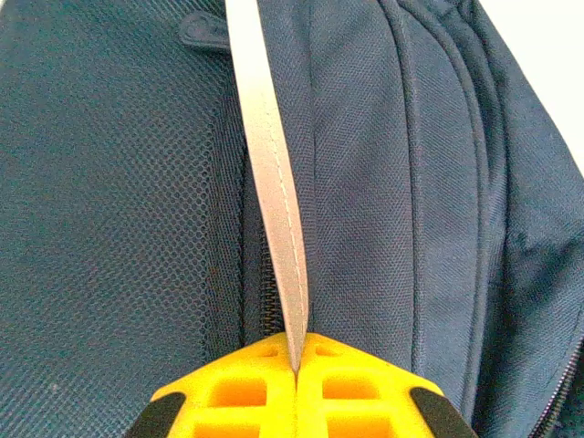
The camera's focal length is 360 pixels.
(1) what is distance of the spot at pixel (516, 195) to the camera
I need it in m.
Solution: around 0.145 m
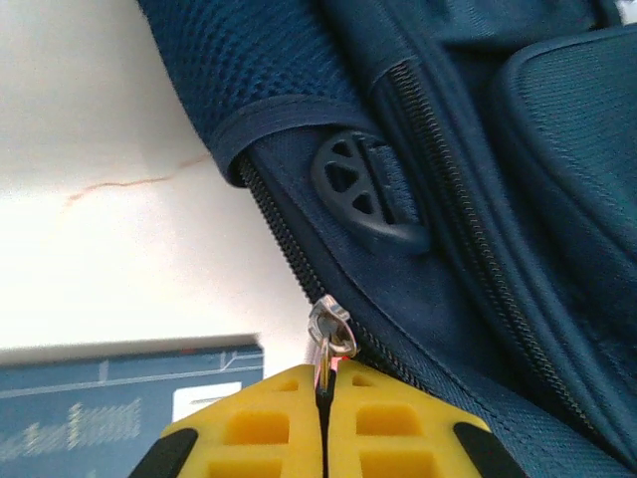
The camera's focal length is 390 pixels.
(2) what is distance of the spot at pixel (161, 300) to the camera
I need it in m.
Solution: around 0.173 m
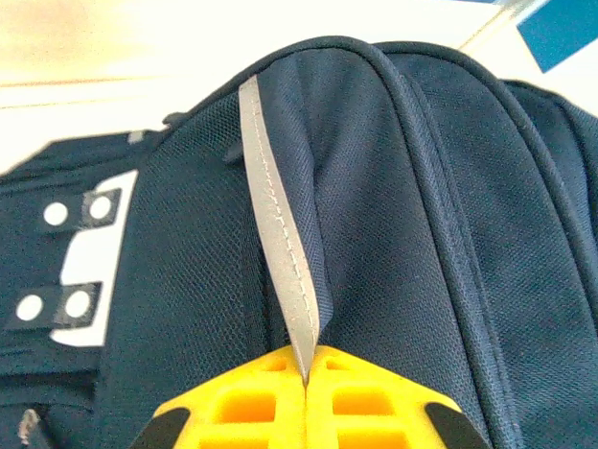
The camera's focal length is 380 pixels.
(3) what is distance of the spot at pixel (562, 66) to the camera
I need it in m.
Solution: around 0.588 m
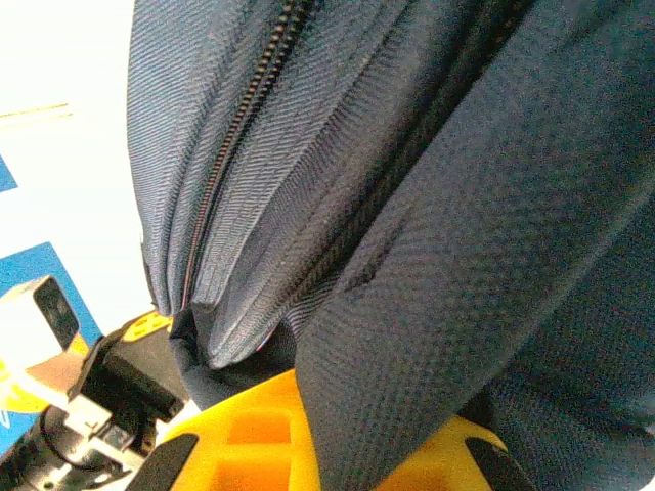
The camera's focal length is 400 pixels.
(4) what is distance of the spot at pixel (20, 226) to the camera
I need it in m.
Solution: around 0.714 m
